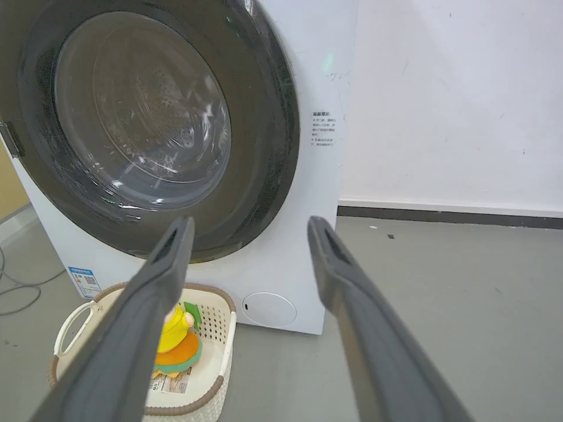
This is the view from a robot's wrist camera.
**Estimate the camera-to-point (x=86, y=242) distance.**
58.0 cm

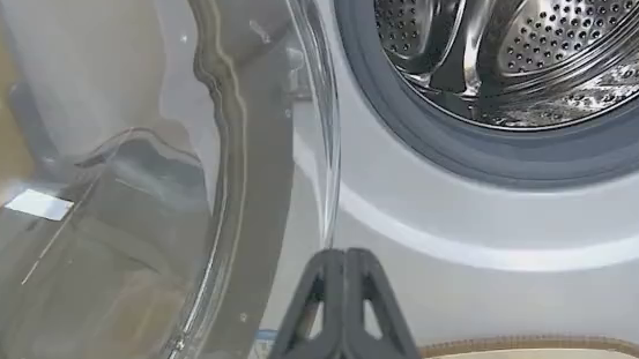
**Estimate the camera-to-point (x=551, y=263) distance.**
51.9 cm

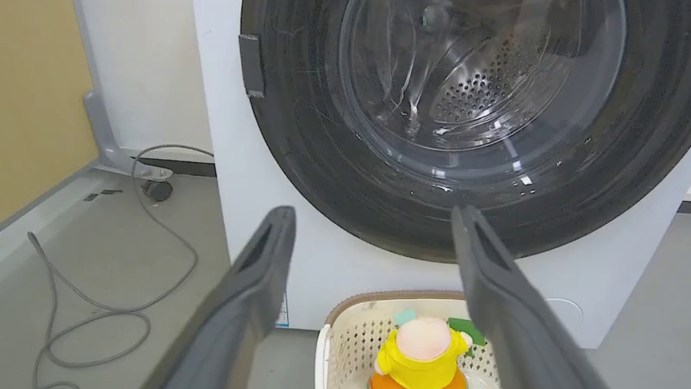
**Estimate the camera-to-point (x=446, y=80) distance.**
48.1 cm

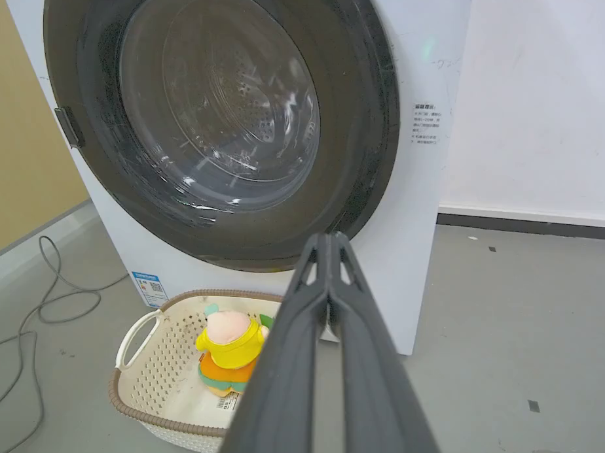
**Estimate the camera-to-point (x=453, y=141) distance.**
85.1 cm

